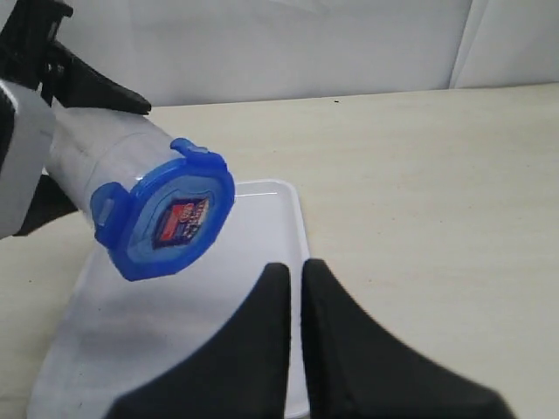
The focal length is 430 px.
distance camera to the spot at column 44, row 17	21.9 cm
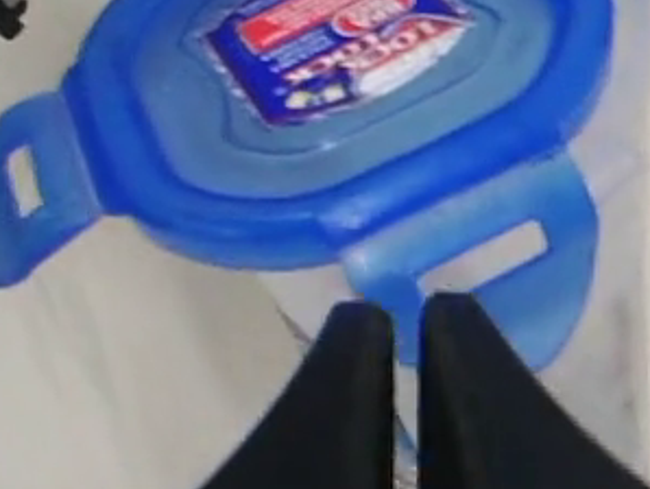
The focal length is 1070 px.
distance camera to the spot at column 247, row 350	35.9 cm
